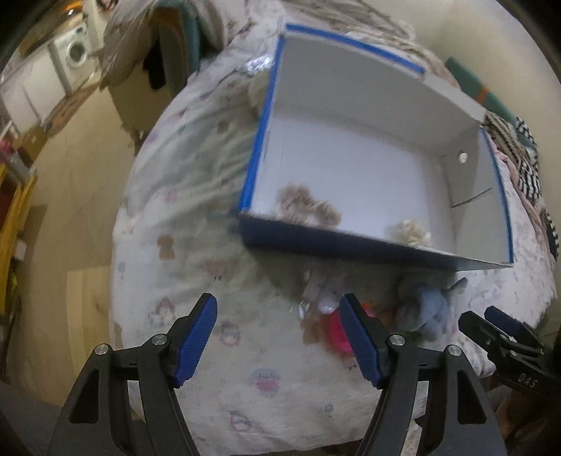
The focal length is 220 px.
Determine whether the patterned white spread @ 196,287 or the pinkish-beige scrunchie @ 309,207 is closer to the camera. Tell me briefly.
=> Looks like the patterned white spread.
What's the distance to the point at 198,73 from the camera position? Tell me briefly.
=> Roughly 0.377 m from the viewpoint.
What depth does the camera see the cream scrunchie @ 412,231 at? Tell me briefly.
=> Close to 0.236 m.
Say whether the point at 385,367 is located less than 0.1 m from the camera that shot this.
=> yes
